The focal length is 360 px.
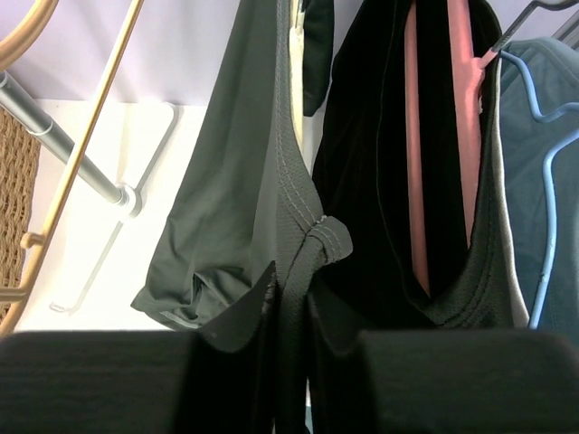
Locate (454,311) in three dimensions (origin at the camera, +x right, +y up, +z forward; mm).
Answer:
(60, -34, 130)

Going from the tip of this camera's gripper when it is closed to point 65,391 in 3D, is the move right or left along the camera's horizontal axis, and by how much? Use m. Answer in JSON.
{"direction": "left", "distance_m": 0.018}

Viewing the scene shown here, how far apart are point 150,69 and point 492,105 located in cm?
52.1

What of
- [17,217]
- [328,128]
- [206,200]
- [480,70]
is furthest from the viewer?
[17,217]

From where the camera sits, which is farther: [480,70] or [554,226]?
[554,226]

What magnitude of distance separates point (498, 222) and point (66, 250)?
0.582m

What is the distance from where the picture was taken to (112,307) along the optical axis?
516 millimetres

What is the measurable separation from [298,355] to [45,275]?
0.560 m

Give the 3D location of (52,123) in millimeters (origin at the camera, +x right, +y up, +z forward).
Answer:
(-221, 89, 321)

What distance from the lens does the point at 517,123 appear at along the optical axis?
0.312 meters

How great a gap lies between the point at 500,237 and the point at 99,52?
0.565 m

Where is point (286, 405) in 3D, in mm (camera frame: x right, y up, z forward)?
(-2, -51, 97)

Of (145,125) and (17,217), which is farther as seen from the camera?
(145,125)

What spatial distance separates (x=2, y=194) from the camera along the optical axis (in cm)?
48.6

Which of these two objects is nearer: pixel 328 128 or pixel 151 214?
pixel 328 128

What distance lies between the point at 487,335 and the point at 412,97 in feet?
0.670

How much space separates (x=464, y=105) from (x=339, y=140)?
25.1 cm

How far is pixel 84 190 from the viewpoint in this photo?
1.841 feet

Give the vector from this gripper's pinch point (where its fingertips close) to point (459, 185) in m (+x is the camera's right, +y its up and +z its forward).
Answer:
(0.076, 0.035, 0.009)

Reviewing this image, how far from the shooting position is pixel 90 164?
408 mm

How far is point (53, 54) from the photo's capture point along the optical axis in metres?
0.500

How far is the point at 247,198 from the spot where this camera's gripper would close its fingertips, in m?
0.323

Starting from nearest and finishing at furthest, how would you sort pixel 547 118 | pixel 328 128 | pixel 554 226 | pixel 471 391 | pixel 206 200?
pixel 471 391
pixel 554 226
pixel 547 118
pixel 328 128
pixel 206 200

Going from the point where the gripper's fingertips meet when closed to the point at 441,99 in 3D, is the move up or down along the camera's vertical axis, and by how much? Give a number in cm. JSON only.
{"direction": "up", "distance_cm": 8.3}

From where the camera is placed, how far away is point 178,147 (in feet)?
1.953

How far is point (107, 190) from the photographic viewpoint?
0.477 metres

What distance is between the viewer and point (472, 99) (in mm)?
154
